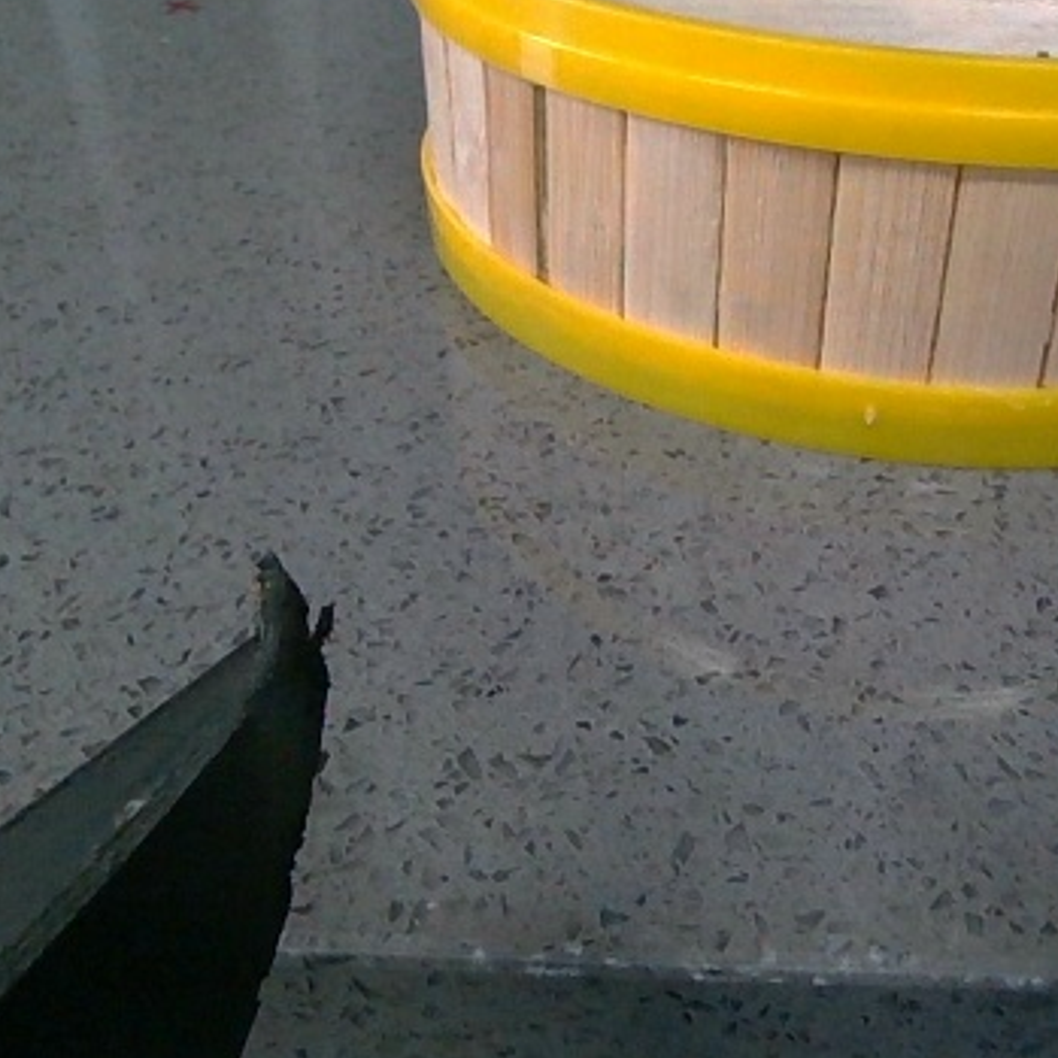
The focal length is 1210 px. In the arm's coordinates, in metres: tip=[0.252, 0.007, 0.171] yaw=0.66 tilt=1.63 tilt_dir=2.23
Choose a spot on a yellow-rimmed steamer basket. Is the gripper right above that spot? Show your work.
Yellow-rimmed steamer basket: at (801, 237)
Going straight down, the gripper lands at: (784, 1018)
Offset right in the image ≈ 0.005 m
Offset up in the image ≈ 0.093 m
Image right, in the arm's axes = (cos(yaw), sin(yaw)) = (cos(0.66), sin(0.66)) = (0.790, 0.613)
Image up, in the arm's axes = (-sin(yaw), cos(yaw)) = (-0.613, 0.790)
Move = offset right · image right + offset up · image up = 0.005 · (0.790, 0.613) + 0.093 · (-0.613, 0.790) = (-0.053, 0.077) m
New position = tip + move = (0.252, 0.007) + (-0.053, 0.077) = (0.199, 0.084) m
Distance to move = √((-0.053)² + 0.077²) = 0.093 m
Lined up (within 0.02 m)? 0.093 ≥ 0.02, so no
